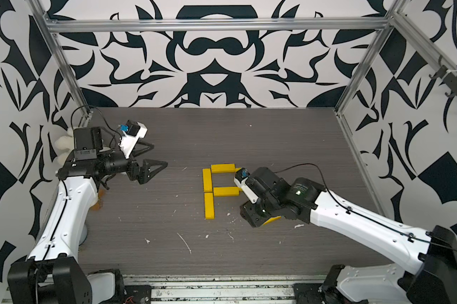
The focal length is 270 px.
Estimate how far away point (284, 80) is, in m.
1.164
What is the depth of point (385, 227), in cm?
46.2
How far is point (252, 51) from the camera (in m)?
1.048
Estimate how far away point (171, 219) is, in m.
0.908
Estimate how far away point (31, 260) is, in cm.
41.1
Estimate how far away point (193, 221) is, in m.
0.907
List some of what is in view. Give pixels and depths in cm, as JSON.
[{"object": "aluminium horizontal frame bar", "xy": [107, 24], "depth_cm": 94.4}]
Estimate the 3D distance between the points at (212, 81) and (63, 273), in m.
0.918
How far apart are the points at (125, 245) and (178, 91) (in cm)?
65.9
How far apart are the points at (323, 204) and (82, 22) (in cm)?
96.8
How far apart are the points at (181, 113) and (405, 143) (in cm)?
85.7
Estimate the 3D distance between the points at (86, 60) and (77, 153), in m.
0.585
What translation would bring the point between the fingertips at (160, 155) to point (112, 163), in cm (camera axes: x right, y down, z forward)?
-10.4, 1.5, -9.3
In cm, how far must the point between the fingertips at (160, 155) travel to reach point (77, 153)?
22.0
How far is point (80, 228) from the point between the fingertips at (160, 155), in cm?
30.9
